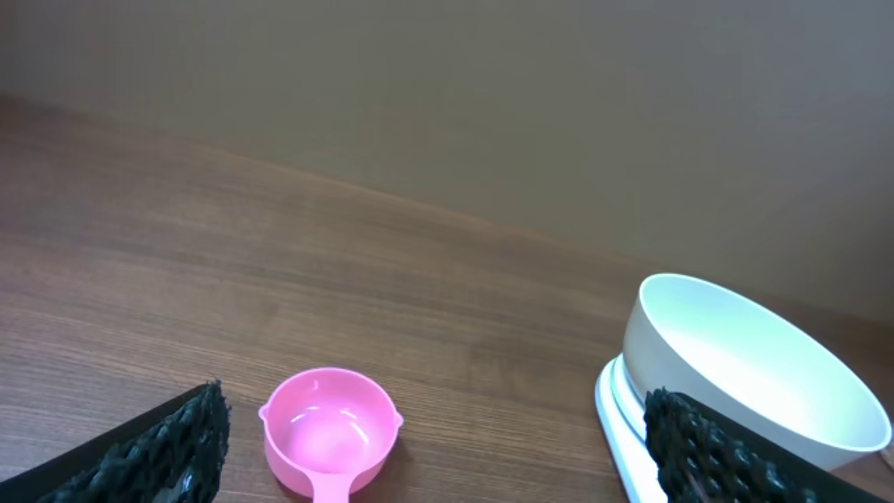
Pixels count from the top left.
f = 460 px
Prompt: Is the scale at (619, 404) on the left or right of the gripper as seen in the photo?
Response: Right.

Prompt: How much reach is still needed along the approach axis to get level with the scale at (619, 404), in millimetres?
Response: About 181 mm.

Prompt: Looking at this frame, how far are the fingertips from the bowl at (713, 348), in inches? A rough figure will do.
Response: About 15 in.

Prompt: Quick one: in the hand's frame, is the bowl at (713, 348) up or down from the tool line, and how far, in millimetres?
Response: Down by 174 mm.

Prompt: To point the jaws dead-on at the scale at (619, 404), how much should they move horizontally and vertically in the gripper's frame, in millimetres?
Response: Right by 128 mm, then down by 177 mm.

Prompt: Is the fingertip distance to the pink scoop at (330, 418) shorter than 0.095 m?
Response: No.

